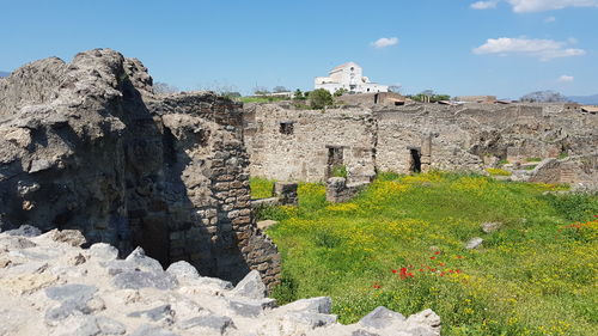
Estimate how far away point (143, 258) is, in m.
3.473
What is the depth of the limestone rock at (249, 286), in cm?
336.7
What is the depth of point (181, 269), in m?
3.557
